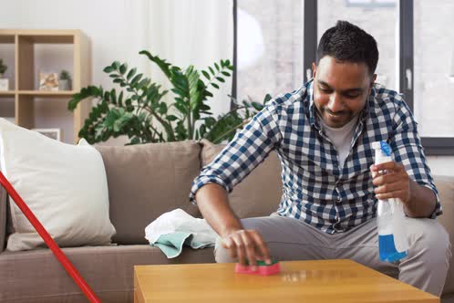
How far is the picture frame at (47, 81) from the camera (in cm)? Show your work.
Edge pixels: (39, 81), (58, 81)
Physical span ≈ 11.2 cm
Span in the image = 58 - 39 = 19 px
Focal length ≈ 670 px
Depth = focal length * physical span / span in the image = 670 * 11.2 / 19 = 394.9 cm
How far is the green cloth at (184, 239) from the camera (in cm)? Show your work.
Edge pixels: (159, 249), (215, 236)
Physical span ≈ 17.9 cm
Span in the image = sqrt((215 - 159)^2 + (249 - 236)^2) = 57 px
Depth = focal length * physical span / span in the image = 670 * 17.9 / 57 = 210.4 cm
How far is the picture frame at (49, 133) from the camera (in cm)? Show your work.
Edge pixels: (32, 129), (61, 140)
Physical span ≈ 17.4 cm
Span in the image = sqrt((61 - 32)^2 + (140 - 129)^2) = 31 px
Depth = focal length * physical span / span in the image = 670 * 17.4 / 31 = 376.1 cm
